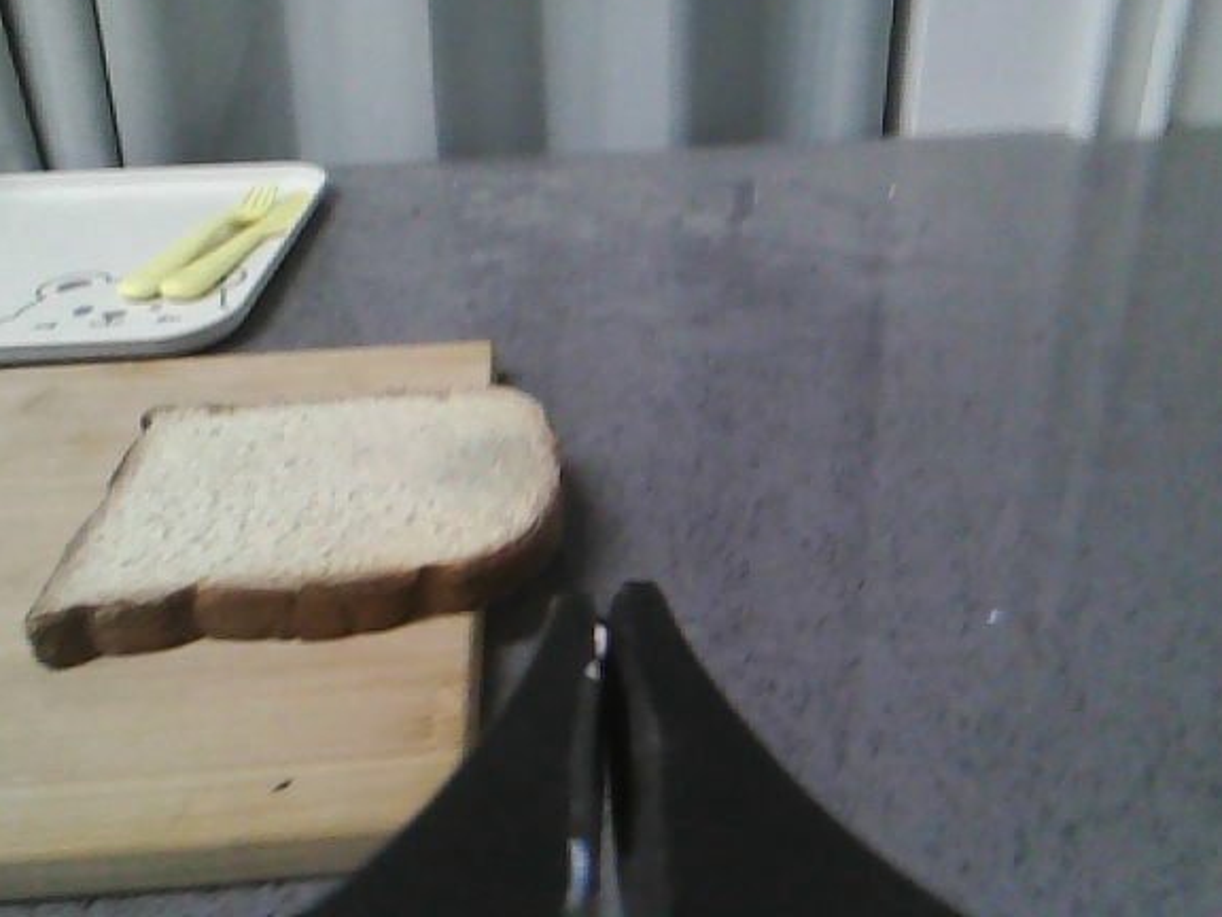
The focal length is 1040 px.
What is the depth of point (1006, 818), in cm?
24.2
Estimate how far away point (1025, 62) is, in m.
0.736
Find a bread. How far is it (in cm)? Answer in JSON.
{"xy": [336, 518], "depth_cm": 30.1}
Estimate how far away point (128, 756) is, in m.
0.248
